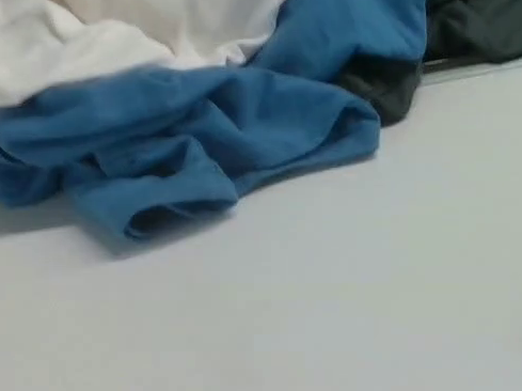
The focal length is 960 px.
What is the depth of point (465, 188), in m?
0.446
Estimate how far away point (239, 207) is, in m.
0.456
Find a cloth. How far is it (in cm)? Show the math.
Location: (156, 139)
Edges: (71, 196), (424, 1)
Size in the image = sqrt((424 - 71)^2 + (196 - 1)^2) = 403 px
Real size ≈ 20.9 cm
Distance from the camera = focal length * real size / size in the image = 960 * 20.9 / 403 = 49.8 cm
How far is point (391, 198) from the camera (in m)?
0.447
